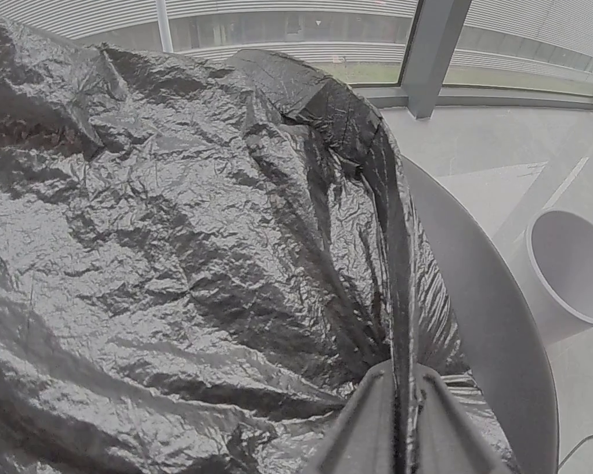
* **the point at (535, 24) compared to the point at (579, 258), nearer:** point at (579, 258)
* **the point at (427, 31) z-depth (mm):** 729
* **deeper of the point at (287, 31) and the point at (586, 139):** point at (586, 139)
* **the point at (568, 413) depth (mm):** 391
